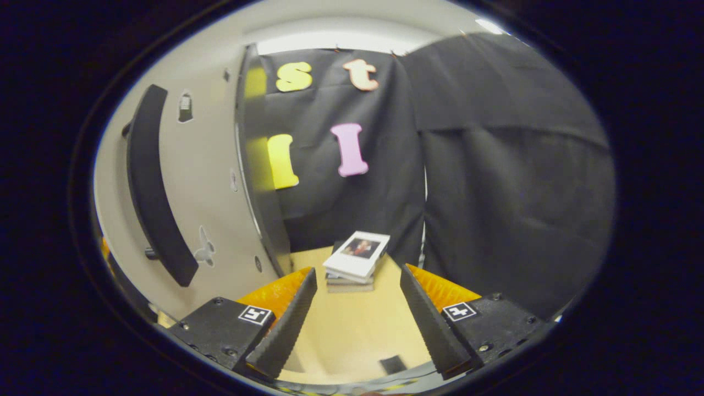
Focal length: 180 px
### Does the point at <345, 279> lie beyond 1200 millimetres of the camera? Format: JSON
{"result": false}

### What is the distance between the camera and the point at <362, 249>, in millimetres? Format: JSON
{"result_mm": 582}

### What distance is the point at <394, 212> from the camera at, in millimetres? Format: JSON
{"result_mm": 888}

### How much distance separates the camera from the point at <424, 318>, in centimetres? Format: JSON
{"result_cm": 7.7}

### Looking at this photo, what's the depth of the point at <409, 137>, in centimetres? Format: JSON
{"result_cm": 80.0}

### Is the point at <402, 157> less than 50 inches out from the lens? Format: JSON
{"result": true}

